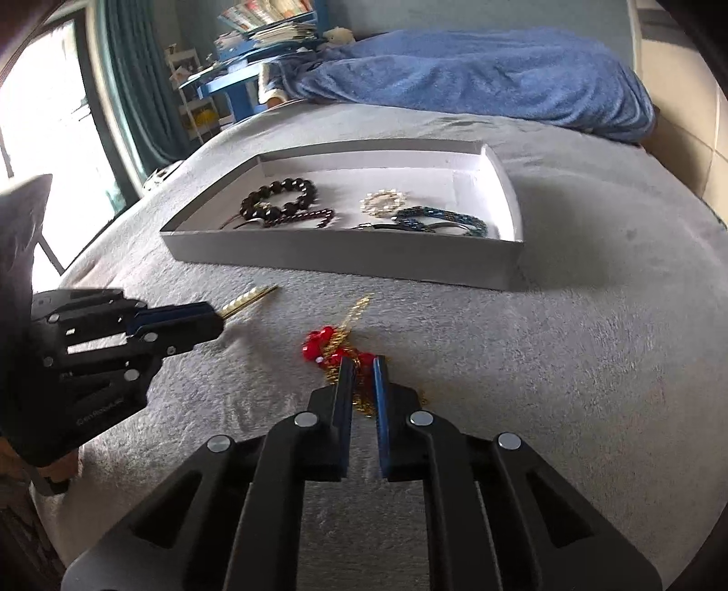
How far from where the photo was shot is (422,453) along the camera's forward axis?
0.066 meters

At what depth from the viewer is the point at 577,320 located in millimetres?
131

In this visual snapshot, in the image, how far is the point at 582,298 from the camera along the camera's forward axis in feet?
0.464

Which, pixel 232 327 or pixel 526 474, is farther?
pixel 232 327

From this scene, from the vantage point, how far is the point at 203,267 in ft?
0.719

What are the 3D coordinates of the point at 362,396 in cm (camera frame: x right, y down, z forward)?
(0.1, 4.2, 11.6)

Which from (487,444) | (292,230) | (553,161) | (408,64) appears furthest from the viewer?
(408,64)

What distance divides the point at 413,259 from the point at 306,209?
142 mm

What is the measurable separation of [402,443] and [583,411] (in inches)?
4.00

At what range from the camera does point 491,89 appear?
58.2cm

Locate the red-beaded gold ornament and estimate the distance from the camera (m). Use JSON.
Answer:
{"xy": [339, 348], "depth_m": 0.137}

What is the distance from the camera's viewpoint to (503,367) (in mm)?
123

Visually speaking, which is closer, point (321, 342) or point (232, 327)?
point (321, 342)

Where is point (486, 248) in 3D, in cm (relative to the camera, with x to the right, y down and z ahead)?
(6.7, -2.7, 13.7)

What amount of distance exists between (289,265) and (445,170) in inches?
8.09

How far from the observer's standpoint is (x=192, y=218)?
0.246m

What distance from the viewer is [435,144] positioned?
0.266 meters

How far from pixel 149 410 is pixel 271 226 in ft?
0.597
